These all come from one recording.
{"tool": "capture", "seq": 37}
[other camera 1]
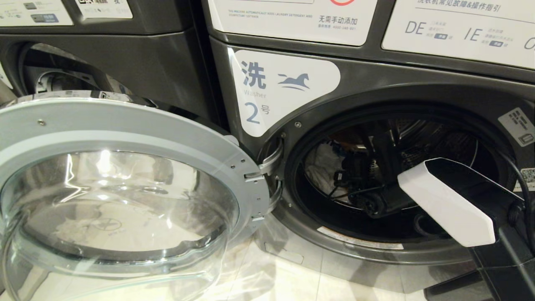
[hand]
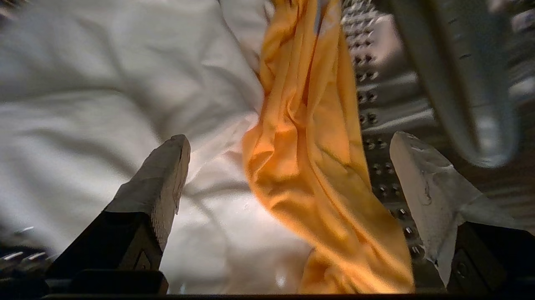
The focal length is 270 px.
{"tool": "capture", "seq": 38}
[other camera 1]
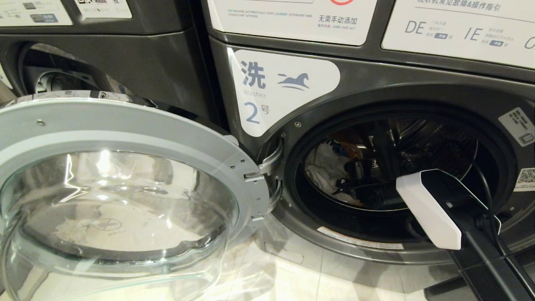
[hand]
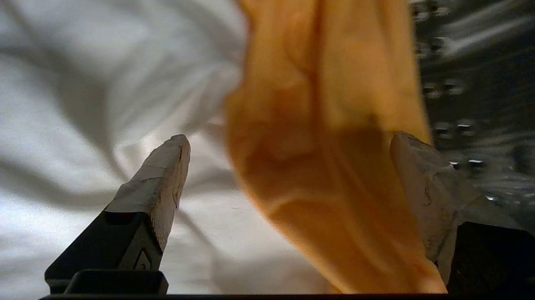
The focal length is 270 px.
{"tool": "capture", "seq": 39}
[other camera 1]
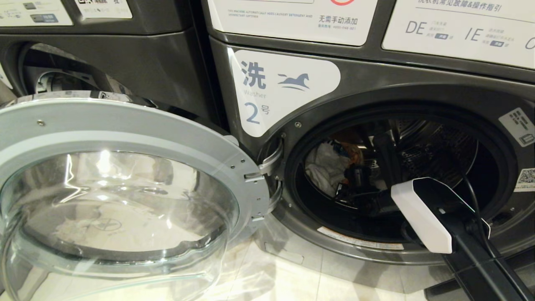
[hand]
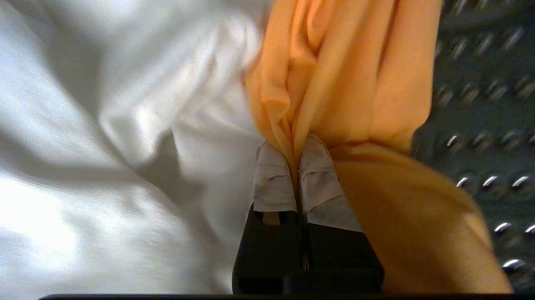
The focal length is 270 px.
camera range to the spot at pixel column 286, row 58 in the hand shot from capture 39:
122 millimeters
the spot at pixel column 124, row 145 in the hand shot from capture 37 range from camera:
206 millimeters
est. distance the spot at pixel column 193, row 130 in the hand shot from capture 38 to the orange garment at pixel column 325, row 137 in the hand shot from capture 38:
72 millimeters
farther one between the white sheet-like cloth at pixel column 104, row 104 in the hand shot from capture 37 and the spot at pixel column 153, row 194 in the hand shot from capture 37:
the white sheet-like cloth at pixel column 104, row 104 in the hand shot from capture 37
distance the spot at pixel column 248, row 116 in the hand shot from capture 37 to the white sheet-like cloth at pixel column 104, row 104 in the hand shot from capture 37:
112 millimeters
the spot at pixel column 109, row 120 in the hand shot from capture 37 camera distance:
208 millimeters
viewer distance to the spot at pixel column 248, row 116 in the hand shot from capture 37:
209 millimeters
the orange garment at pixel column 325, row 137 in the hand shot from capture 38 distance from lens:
134 millimeters
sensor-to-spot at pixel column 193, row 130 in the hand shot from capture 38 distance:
151 millimeters
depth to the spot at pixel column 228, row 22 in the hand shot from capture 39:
119 millimeters
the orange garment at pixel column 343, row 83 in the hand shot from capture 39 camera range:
127 millimeters
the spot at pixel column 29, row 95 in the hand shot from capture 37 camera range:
206 millimeters
